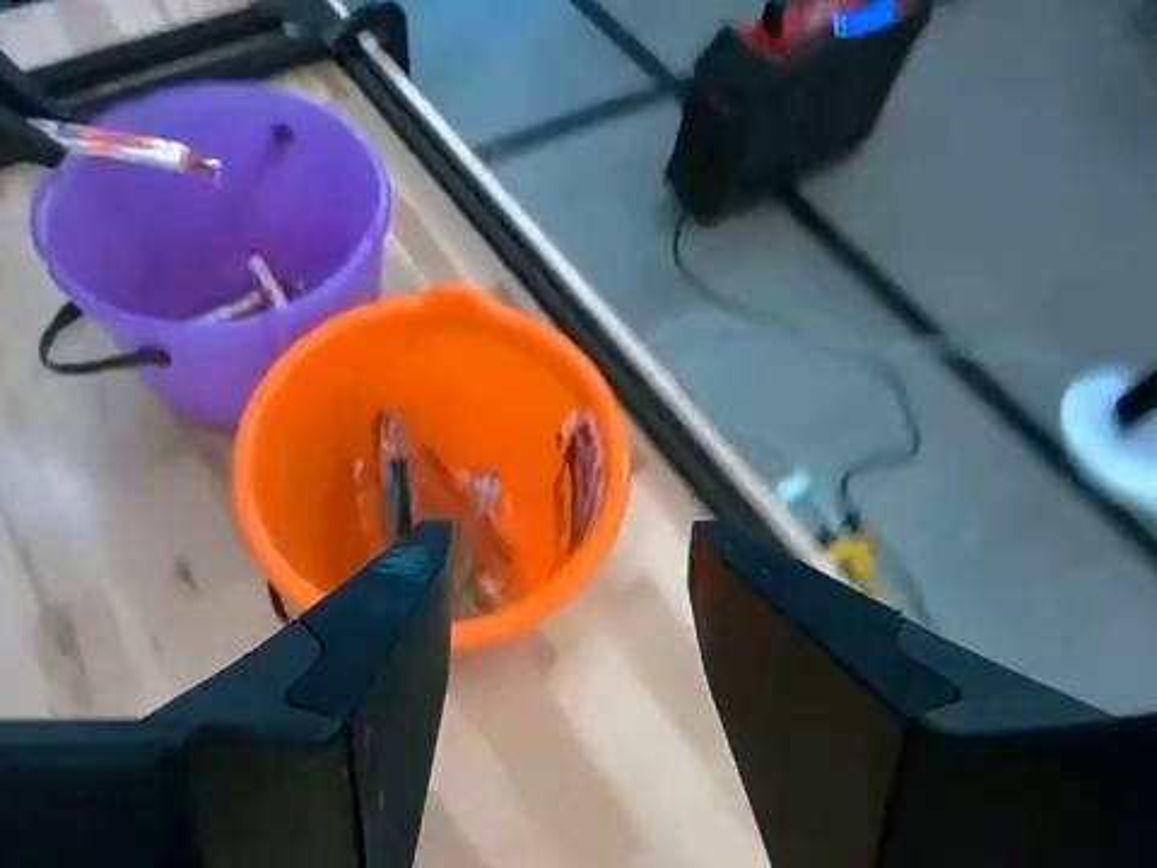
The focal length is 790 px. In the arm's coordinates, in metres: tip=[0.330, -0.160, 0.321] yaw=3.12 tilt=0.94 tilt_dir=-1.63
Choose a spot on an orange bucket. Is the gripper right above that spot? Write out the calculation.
Orange bucket: pixel (437, 358)
Where the gripper would land: (505, 832)
Gap right in the picture ≈ -0.040 m
Gap up in the picture ≈ 0.201 m
Picture right, in the arm's axes = (cos(yaw), sin(yaw)) = (cos(3.12), sin(3.12)) = (-1.000, 0.022)
Picture up, in the arm's axes = (-sin(yaw), cos(yaw)) = (-0.022, -1.000)
Move = gap right × picture right + gap up × picture up = -0.040 × (-1.000, 0.022) + 0.201 × (-0.022, -1.000) = (0.036, -0.202) m
New position = tip + move = (0.330, -0.160) + (0.036, -0.202) = (0.366, -0.362) m
Length of the move = √(0.036² + (-0.202)²) = 0.205 m
Lined up (within 0.02 m)? 0.205 ≥ 0.02, so no
